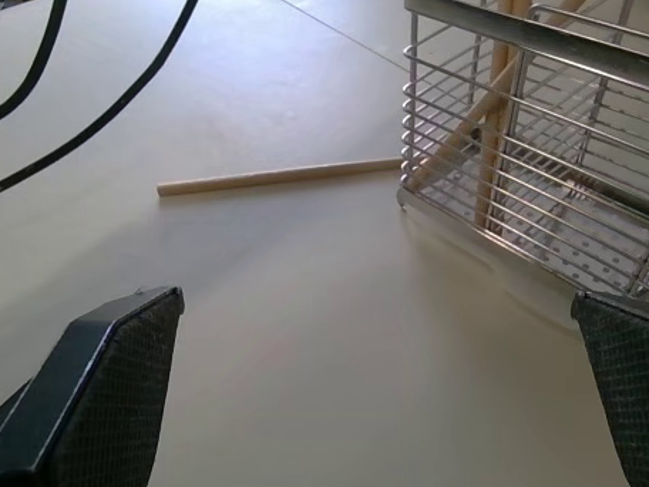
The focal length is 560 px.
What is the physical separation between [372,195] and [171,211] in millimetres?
136

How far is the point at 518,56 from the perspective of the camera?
0.23 m

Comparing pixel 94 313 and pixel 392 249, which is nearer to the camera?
pixel 94 313

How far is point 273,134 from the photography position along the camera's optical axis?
435 mm

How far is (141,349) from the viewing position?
0.08 metres

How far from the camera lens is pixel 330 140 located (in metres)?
0.42

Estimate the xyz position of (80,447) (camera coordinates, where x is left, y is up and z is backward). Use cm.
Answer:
(2.7, -2.3, -6.0)

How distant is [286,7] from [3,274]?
401mm

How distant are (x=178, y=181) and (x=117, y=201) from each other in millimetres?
45

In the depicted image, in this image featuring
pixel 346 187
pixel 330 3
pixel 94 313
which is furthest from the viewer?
pixel 330 3

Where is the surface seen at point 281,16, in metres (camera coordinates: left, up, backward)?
(0.045, 0.233, -0.583)

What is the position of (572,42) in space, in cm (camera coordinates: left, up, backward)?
(-9.0, 7.3, -21.1)

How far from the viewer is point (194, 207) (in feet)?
1.25

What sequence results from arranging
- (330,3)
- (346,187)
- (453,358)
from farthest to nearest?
1. (330,3)
2. (346,187)
3. (453,358)

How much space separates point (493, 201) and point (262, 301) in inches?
5.43

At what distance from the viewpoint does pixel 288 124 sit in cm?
44.3

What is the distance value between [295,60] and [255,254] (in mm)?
241

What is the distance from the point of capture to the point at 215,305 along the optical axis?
31.9 cm

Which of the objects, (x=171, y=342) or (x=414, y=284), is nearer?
(x=171, y=342)

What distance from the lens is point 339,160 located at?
1.339 feet

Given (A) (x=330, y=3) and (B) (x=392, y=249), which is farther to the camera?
(A) (x=330, y=3)

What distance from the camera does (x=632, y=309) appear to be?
0.09 metres

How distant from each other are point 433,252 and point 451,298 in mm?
35
